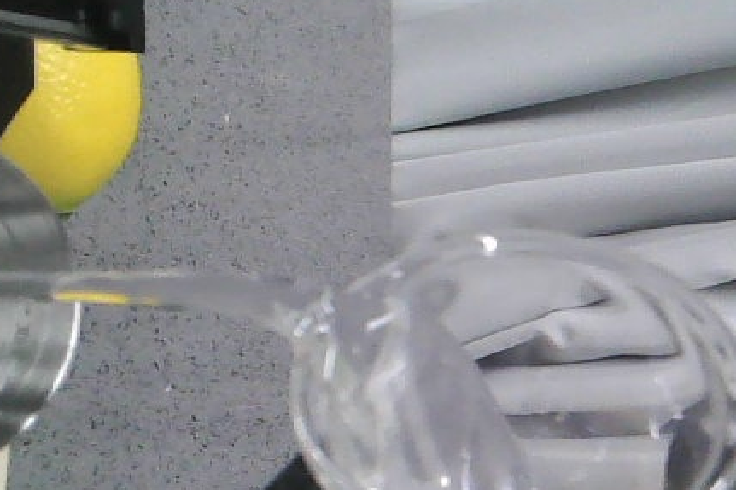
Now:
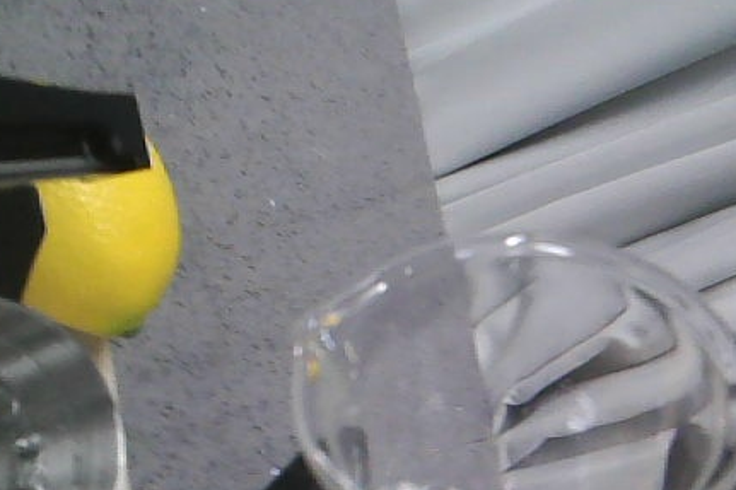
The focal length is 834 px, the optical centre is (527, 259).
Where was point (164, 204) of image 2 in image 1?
[130, 95]
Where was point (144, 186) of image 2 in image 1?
[113, 71]
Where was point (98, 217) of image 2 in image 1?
[58, 90]
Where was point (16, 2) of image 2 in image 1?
out of view
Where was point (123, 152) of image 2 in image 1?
[120, 30]
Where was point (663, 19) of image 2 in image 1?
[652, 30]
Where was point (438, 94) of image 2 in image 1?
[414, 50]
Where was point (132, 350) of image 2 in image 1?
hidden
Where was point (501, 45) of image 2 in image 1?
[488, 16]
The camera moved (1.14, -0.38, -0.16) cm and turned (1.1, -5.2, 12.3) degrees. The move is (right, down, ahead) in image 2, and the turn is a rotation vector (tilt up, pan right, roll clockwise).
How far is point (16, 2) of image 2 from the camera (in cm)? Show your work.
Match in image 1: out of view, so can't triangulate
Depth by eye ≈ 35.7 cm
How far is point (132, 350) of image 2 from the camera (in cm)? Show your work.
Match in image 1: hidden, so can't triangulate
Depth by eye ≈ 36.3 cm
